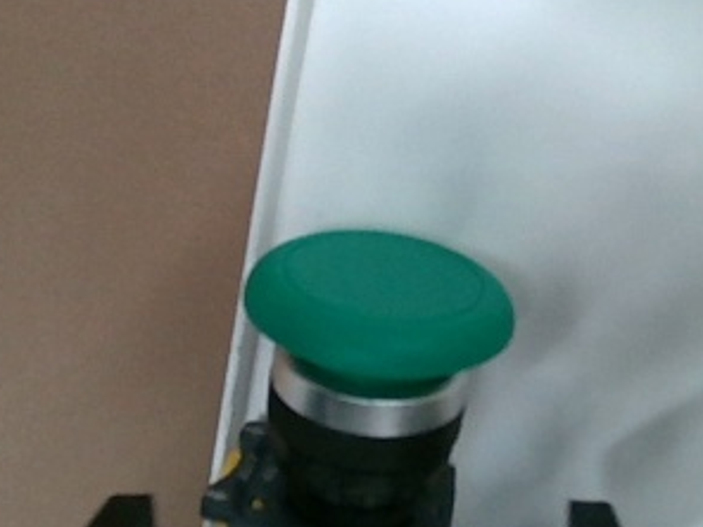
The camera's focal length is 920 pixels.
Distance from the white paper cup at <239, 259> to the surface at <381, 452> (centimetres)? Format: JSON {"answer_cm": null}
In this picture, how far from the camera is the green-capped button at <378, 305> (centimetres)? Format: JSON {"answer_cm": 13}
